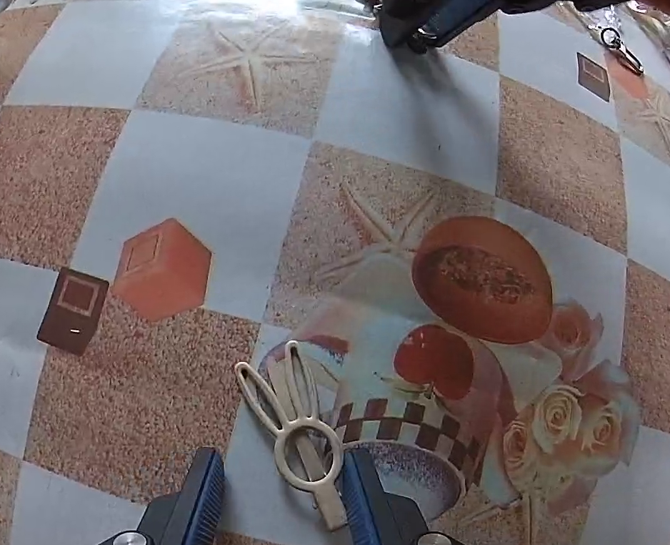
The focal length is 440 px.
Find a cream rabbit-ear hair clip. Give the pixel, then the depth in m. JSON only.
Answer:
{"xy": [292, 433], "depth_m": 0.121}

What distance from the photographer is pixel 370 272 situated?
137 mm

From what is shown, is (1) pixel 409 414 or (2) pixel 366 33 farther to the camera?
(2) pixel 366 33

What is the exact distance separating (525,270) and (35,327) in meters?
0.167

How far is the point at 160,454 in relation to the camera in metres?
0.115

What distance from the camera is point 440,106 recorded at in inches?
6.22

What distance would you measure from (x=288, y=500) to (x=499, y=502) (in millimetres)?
70

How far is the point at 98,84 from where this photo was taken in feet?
0.473

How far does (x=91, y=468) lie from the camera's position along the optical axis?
0.362 ft

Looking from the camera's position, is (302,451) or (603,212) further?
(603,212)

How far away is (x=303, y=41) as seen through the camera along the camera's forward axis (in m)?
0.159

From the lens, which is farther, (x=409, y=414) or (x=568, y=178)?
(x=568, y=178)

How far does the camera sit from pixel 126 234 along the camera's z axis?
13.0 centimetres

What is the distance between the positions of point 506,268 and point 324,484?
92mm

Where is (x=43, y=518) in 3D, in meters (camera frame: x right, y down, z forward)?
(-0.093, 0.077, 0.103)

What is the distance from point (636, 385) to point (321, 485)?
129 mm

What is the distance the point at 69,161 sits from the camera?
5.29 inches

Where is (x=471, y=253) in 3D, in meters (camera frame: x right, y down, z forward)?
(0.046, -0.007, 0.144)
